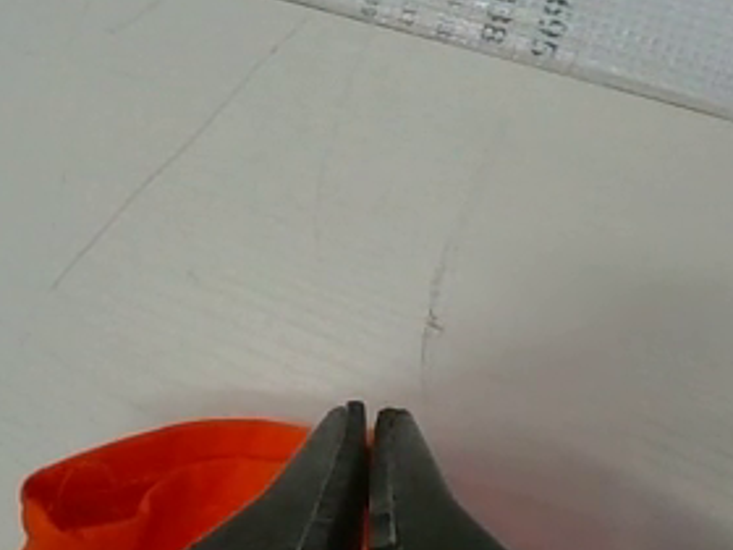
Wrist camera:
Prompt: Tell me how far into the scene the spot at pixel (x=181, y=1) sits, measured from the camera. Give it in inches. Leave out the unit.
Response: 12

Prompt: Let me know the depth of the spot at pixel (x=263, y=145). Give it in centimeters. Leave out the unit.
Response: 28

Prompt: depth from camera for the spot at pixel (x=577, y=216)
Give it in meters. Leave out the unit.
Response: 0.23

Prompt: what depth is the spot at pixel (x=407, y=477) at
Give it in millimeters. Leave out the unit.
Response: 113

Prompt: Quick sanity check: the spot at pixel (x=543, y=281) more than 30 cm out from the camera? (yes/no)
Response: No

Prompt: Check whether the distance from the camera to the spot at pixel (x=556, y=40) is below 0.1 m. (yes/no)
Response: No

